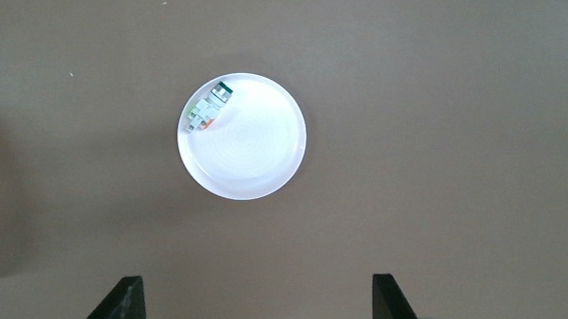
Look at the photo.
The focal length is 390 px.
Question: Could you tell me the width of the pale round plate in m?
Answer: 0.183

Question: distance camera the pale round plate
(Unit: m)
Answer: 0.574

